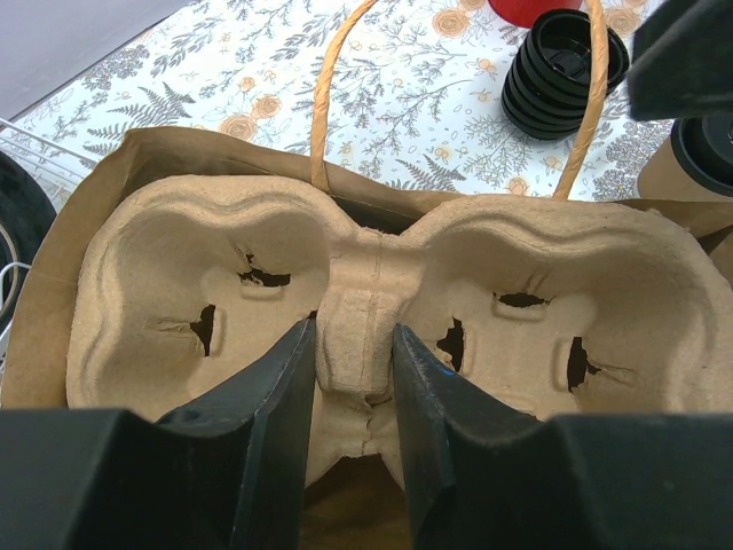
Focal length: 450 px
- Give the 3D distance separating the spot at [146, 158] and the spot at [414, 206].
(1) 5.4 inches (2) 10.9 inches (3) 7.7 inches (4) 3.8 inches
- 4
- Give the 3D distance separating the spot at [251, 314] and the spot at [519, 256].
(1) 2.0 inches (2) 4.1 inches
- 2
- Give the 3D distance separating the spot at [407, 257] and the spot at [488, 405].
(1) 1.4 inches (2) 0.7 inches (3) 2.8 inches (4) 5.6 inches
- 3
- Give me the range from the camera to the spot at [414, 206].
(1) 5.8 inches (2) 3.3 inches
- 1
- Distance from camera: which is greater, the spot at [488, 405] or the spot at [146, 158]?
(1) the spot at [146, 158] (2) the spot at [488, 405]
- 1
